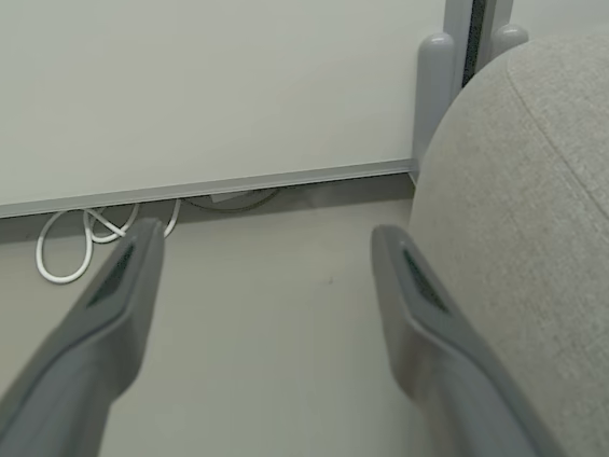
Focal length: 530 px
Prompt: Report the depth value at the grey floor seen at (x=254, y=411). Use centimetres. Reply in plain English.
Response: It's roughly 51.8 cm from the lens.

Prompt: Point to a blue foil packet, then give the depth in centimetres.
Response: I don't see the blue foil packet anywhere in the frame.

